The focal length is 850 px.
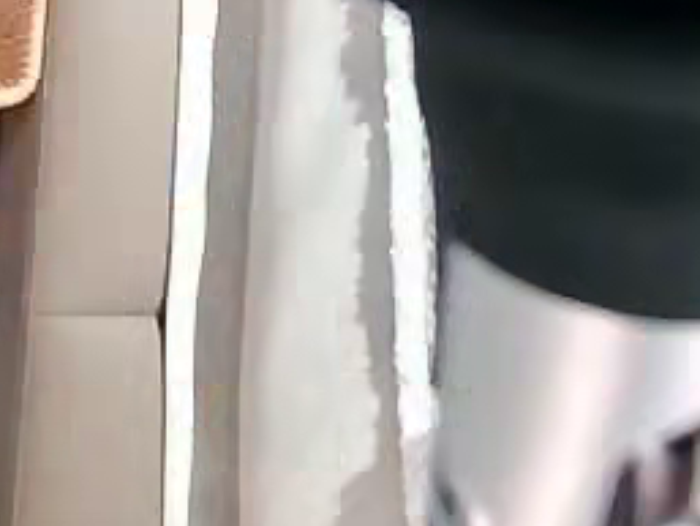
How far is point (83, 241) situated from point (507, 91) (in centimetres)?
42.8

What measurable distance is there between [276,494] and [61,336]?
0.14 meters

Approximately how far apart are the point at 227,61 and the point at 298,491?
251 mm

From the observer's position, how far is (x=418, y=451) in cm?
39.1

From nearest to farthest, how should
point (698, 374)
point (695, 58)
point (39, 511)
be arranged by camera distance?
point (695, 58)
point (698, 374)
point (39, 511)

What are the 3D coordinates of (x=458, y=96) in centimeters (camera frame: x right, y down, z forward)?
(0.8, -1.3, 7.1)

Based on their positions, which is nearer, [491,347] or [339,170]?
[491,347]

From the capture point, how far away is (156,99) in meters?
0.50

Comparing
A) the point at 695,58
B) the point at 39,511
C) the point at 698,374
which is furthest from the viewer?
the point at 39,511

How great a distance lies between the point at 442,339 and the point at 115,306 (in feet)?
1.30

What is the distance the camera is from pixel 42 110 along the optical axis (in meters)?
0.47

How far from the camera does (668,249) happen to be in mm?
77

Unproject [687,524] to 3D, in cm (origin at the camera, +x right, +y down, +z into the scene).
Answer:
(3.2, 2.6, 9.4)

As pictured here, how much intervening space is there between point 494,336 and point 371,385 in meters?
0.32

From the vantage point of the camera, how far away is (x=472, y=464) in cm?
9.5

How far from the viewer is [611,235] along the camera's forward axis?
7.6cm

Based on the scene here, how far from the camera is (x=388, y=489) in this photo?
15.41 inches

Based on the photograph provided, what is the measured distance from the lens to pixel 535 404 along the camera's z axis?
88 millimetres

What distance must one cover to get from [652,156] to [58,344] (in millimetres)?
423

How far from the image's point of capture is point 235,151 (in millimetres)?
484

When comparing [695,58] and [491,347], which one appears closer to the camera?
[695,58]

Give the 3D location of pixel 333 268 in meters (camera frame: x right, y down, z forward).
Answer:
(-0.009, 0.002, 0.424)

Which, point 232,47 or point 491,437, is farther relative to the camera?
point 232,47
